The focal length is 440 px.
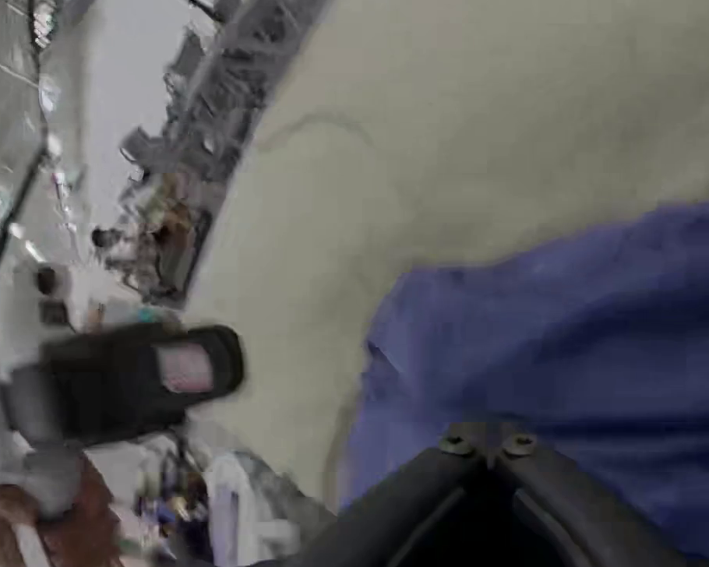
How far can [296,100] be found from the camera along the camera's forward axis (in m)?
0.937

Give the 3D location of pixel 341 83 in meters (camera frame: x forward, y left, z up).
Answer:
(0.676, 0.033, 0.319)

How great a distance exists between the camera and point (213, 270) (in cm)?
100.2

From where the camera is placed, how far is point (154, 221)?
3947 mm

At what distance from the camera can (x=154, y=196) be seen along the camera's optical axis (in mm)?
3739

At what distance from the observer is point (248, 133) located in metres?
2.919

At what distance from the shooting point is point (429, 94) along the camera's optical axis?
398 millimetres

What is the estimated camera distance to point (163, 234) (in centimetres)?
413.4

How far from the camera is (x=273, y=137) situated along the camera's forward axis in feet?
3.183

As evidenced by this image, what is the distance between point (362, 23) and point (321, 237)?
0.521 m

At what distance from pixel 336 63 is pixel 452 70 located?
45.9 centimetres

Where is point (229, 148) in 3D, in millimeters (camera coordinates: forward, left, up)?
(2809, 857, 847)

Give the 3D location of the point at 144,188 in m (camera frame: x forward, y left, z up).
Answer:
(3.733, 1.927, 0.768)

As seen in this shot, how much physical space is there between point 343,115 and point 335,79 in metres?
0.178

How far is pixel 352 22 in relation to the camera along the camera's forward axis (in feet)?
2.745
